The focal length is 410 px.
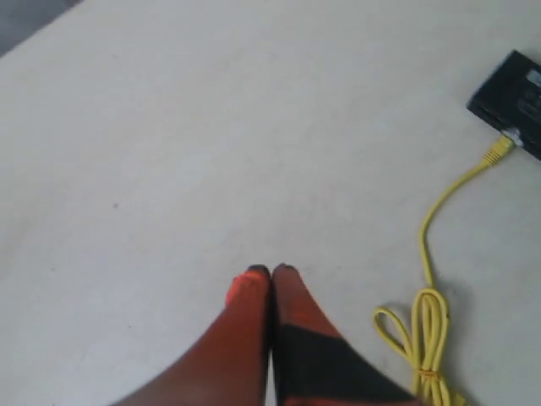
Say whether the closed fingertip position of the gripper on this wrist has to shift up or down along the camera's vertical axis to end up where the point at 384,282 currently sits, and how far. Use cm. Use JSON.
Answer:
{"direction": "down", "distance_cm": 4.9}

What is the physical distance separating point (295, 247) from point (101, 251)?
0.185m

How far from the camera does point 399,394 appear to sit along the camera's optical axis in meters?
0.063

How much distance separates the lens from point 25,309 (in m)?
0.396

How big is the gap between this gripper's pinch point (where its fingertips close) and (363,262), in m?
0.243

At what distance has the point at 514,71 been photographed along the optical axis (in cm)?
34.4

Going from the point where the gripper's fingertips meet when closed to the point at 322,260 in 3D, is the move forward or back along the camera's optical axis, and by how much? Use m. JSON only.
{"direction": "forward", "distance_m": 0.235}

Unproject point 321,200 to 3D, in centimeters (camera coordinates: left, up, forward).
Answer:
(-4.7, -1.4, 36.8)

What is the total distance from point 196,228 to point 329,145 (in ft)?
0.471

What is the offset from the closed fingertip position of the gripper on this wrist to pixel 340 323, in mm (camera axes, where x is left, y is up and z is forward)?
(-56, -81, 220)

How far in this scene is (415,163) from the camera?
1.176 feet

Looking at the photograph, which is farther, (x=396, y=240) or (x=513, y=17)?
(x=513, y=17)

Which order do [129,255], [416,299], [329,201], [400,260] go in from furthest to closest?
[129,255]
[329,201]
[400,260]
[416,299]

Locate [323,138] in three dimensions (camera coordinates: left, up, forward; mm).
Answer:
(-50, 42, 381)

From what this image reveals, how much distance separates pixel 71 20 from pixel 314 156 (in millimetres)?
321

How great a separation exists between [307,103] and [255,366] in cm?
34.3

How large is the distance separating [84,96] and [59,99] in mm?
29

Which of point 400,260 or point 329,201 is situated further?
point 329,201

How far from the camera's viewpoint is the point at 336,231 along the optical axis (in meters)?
0.358

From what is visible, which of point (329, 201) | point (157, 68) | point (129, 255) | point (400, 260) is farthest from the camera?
point (157, 68)

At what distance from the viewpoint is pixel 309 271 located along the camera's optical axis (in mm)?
355

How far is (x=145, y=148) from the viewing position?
0.414 meters

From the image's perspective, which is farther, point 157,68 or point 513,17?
point 157,68

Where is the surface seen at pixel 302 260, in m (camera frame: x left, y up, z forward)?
(-0.029, -0.066, 0.358)

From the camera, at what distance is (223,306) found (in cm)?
36.1

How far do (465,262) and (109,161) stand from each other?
1.108ft

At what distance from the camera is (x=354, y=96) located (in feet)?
1.263
